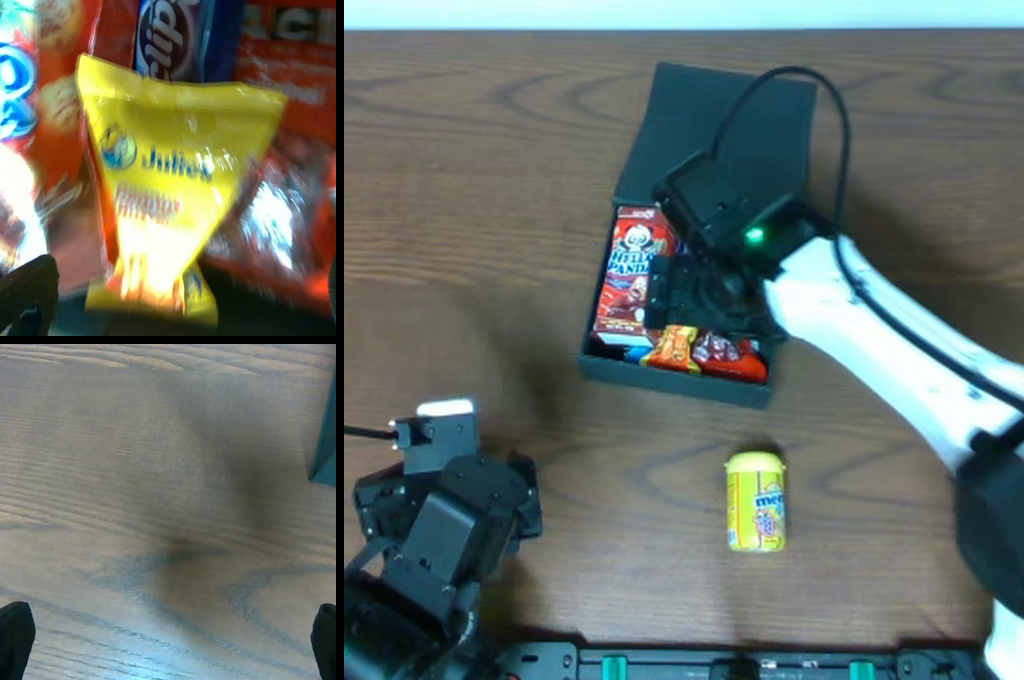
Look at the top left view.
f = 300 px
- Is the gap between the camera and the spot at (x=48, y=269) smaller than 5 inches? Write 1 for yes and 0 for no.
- 1
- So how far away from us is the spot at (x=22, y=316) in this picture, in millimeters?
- around 85 millimeters
